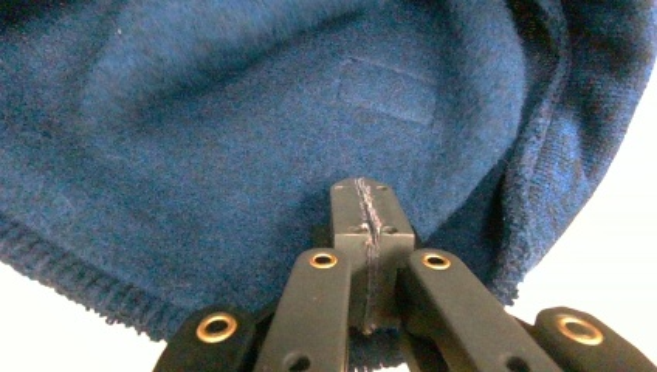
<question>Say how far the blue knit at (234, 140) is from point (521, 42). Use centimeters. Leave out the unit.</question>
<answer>11.4</answer>
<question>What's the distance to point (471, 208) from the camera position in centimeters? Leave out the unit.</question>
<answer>10.3</answer>
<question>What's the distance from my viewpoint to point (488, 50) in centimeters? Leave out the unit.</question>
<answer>11.5</answer>
